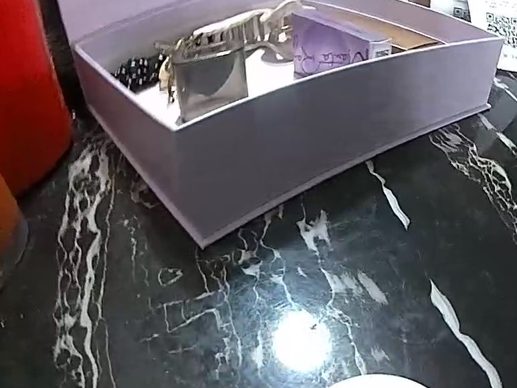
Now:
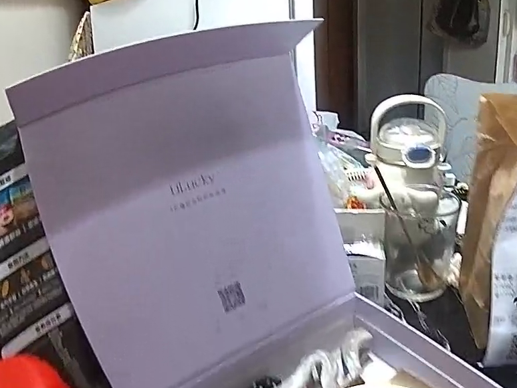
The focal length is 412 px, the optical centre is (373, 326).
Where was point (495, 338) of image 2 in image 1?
[436, 7]
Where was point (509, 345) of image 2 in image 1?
[452, 18]
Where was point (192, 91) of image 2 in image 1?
out of view
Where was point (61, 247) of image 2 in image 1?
out of view
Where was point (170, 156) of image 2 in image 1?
out of view
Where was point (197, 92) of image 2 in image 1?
out of view
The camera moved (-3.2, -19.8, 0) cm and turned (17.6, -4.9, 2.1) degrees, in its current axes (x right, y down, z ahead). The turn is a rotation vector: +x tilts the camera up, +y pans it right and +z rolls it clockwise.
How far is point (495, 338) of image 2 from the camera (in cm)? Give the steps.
Same point in image 1: (436, 7)
Lens distortion: too large to triangulate
Depth ≈ 34.8 cm
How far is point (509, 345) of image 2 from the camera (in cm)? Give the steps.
Same point in image 1: (452, 18)
Lens distortion: too large to triangulate
Depth ≈ 35.3 cm
